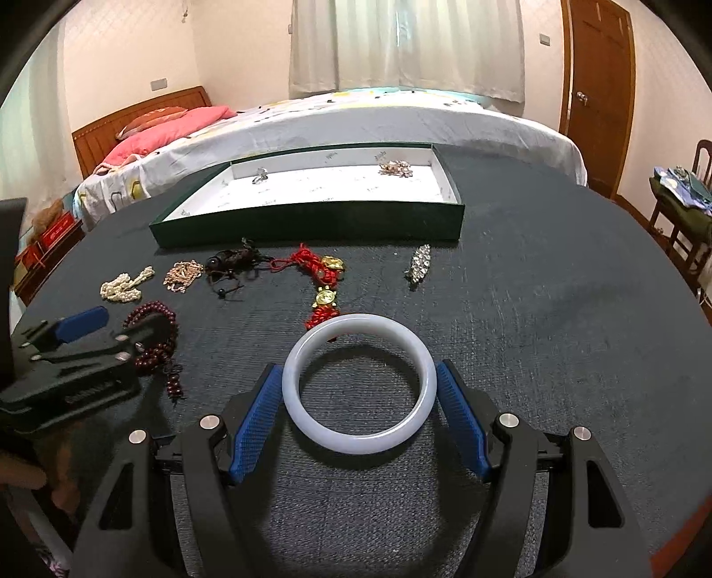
The scene depth at the spot at (215, 428) is sixty-eight millimetres.
In this image, the depth of the bed at (401, 120) is roughly five hundred ten millimetres.
Of the spot at (326, 493) and the crystal brooch at (418, 262), the lower depth value goes to the spot at (326, 493).
